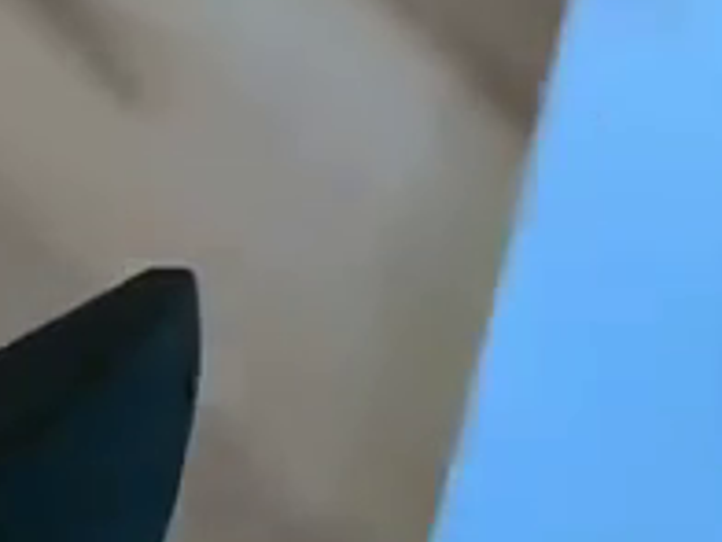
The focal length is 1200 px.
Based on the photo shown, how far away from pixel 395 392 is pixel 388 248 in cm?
1.8

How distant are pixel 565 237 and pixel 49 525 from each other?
81 millimetres

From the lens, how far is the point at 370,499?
0.496ft

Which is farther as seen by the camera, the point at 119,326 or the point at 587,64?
the point at 587,64

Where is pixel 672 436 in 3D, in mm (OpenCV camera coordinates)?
(37, 19, 140)

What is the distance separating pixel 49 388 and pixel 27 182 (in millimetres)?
87

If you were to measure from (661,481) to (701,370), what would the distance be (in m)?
0.01

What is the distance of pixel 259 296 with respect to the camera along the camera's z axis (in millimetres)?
153

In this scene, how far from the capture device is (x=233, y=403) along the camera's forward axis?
0.15m

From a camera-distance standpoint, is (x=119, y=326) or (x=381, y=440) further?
(x=381, y=440)

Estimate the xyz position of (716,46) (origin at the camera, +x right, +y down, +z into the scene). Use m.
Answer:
(0.042, -0.026, 0.136)

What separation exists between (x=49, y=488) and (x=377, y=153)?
82mm

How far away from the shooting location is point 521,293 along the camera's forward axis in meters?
0.14

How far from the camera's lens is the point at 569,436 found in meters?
0.14

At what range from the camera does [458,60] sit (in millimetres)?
146

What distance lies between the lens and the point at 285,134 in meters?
0.15

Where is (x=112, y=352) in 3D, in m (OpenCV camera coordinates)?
(-0.017, 0.005, 0.085)

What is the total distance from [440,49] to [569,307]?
35 mm

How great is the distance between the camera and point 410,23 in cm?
14.7

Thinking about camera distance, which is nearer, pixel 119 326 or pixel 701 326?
pixel 119 326

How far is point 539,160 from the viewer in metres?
0.14
